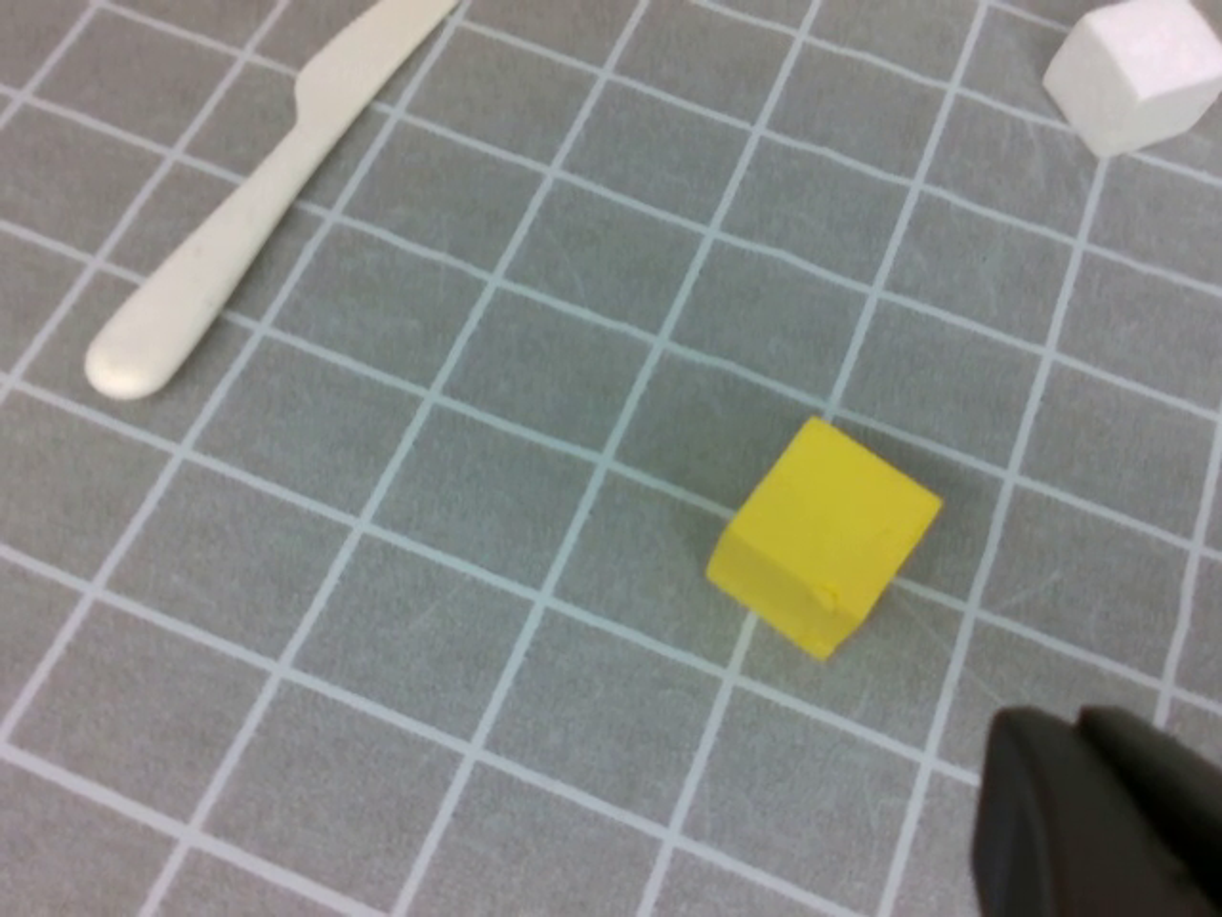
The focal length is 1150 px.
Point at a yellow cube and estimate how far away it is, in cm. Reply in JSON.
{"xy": [808, 554], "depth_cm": 24.1}
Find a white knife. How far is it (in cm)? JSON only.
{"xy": [159, 325], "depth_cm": 28.0}
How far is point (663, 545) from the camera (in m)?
0.275
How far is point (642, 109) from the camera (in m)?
0.326
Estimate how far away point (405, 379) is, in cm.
28.8
